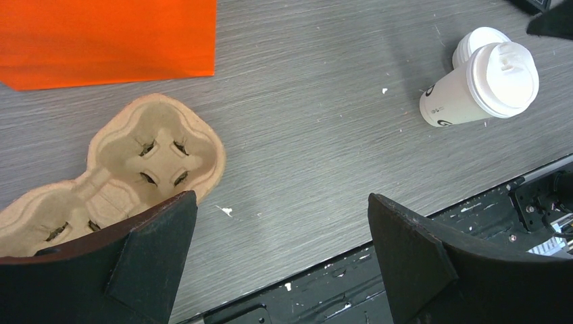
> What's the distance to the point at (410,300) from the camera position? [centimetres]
9.9 centimetres
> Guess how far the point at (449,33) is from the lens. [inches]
18.5 inches
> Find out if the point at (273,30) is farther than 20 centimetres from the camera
Yes
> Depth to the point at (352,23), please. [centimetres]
42.8 centimetres
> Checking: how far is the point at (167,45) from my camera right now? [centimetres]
28.2 centimetres
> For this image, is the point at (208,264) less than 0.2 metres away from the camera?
No
